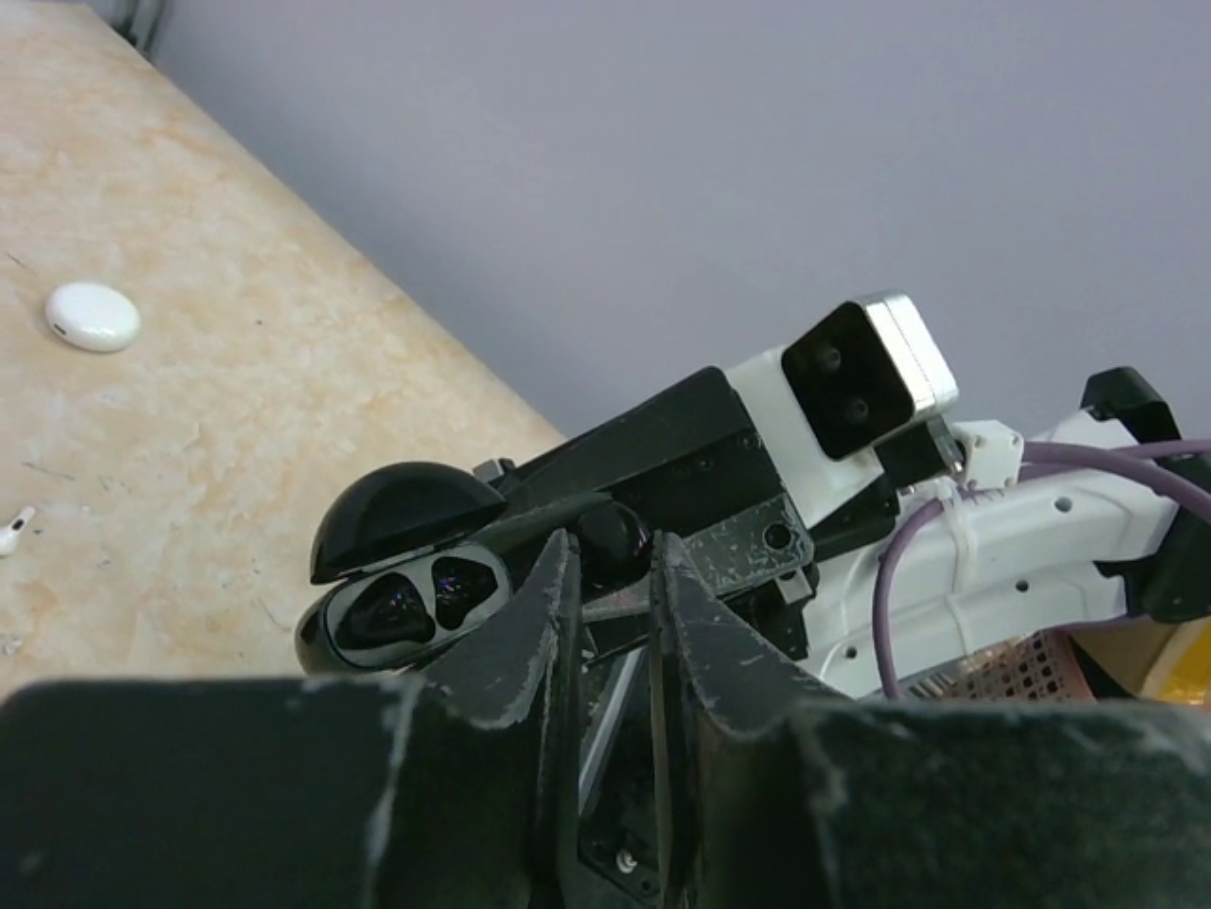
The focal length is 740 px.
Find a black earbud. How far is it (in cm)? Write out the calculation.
Location: (610, 536)
Edge pixels: (607, 504), (626, 580)
Apparent size = √((626 - 607)² + (580 - 504)²) = 78 px
Real size ≈ 1.5 cm
Distance from the camera = focal length · real size / apparent size = 740 · 1.5 / 78 = 14.2 cm
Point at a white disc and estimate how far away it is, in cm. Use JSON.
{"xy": [91, 315], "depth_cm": 45.3}
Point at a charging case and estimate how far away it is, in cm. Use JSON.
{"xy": [398, 610], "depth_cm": 15.4}
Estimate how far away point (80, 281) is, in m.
0.485
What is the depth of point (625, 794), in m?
0.501
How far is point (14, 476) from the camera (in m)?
0.386
